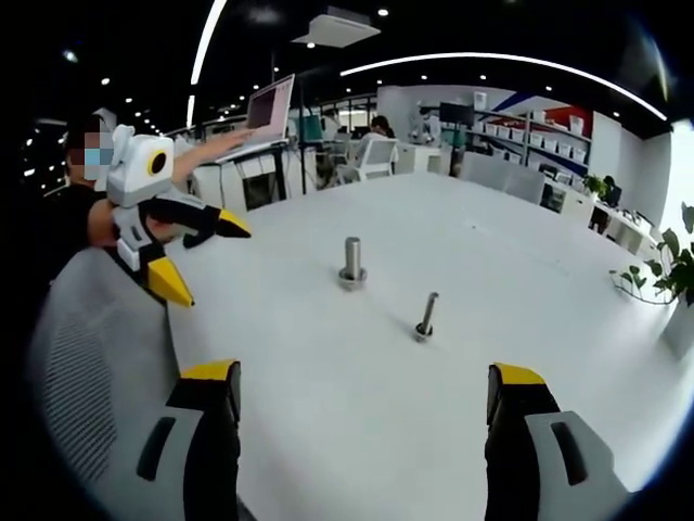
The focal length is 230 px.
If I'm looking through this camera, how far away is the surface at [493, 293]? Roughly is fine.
Roughly 28 centimeters.
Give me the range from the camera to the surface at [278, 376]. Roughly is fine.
19 centimeters, roughly.
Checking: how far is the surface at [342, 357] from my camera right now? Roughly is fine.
Approximately 21 centimeters.
